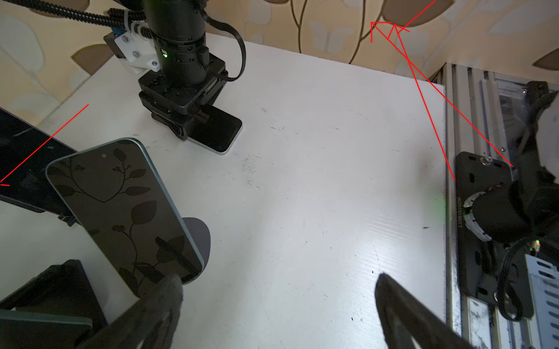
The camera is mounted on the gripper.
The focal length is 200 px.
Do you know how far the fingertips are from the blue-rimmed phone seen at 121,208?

Around 16.1 cm to the blue-rimmed phone seen at 121,208.

